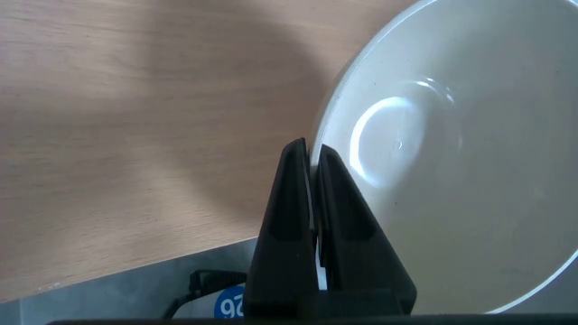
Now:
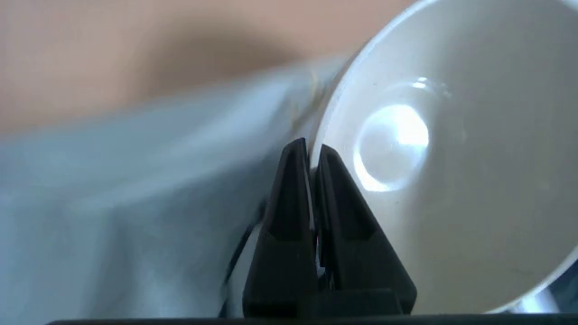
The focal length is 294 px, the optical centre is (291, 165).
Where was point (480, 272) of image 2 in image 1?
out of view
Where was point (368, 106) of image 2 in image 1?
moved
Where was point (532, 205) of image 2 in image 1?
out of view
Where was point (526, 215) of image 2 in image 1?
out of view
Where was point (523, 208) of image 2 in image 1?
out of view
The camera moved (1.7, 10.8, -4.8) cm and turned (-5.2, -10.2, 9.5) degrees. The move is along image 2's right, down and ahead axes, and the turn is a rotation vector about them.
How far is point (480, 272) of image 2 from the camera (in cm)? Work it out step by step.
In image 1: out of view, so can't triangulate
Depth by eye ≈ 15.5 cm
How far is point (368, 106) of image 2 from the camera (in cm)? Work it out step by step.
In image 1: it moved, so can't triangulate
Depth by eye ≈ 16.0 cm
